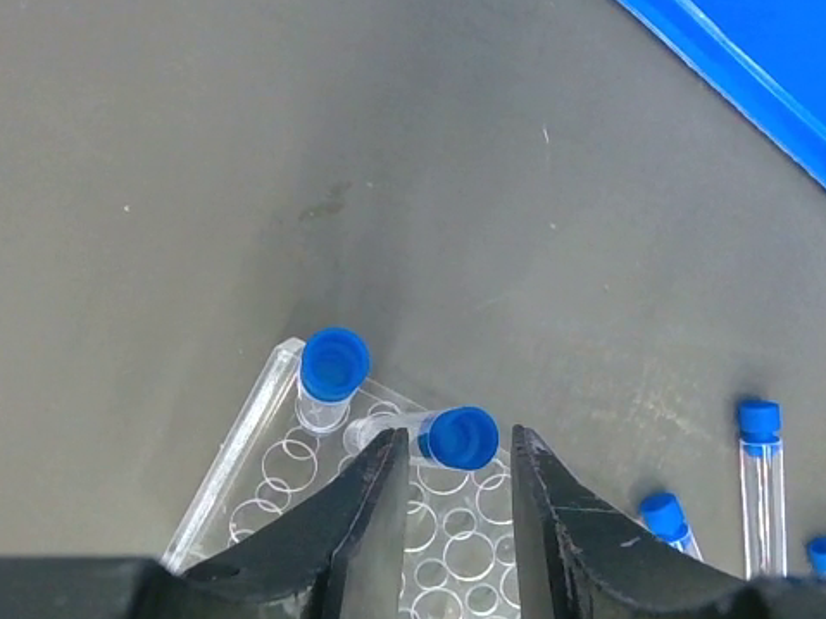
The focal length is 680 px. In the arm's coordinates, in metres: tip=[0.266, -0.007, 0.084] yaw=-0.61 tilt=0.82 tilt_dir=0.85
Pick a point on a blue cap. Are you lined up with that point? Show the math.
Blue cap: pixel (463, 437)
Spot straight below the gripper: (457, 446)
Offset right in the picture ~ -0.001 m
Offset up in the picture ~ 0.005 m
Picture right, in the arm's axes = (cos(yaw), sin(yaw)) = (cos(-0.61), sin(-0.61)) = (0.820, -0.573)
Picture up, in the arm's axes = (-sin(yaw), cos(yaw)) = (0.573, 0.820)
Move = offset right * picture right + offset up * picture up = -0.001 * (0.820, -0.573) + 0.005 * (0.573, 0.820) = (0.002, 0.005) m
Target = tip + move = (0.266, -0.007) + (0.002, 0.005) = (0.268, -0.002) m
Distance to move = sqrt(0.002**2 + 0.005**2) = 0.005 m
Lined up (within 0.02 m)? 0.005 < 0.02, so yes
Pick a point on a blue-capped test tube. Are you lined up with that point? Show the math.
Blue-capped test tube: pixel (761, 418)
Spot straight below the gripper: (457, 446)
Offset right in the picture ~ 0.106 m
Offset up in the picture ~ -0.004 m
Picture right, in the arm's axes = (cos(yaw), sin(yaw)) = (cos(-0.61), sin(-0.61)) = (0.820, -0.573)
Picture up, in the arm's axes = (-sin(yaw), cos(yaw)) = (0.573, 0.820)
Move = offset right * picture right + offset up * picture up = 0.106 * (0.820, -0.573) + (-0.004) * (0.573, 0.820) = (0.085, -0.064) m
Target = tip + move = (0.266, -0.007) + (0.085, -0.064) = (0.351, -0.071) m
Distance to move = sqrt(0.085**2 + (-0.064)**2) = 0.106 m
Lined up (within 0.02 m)? 0.106 >= 0.02, so no
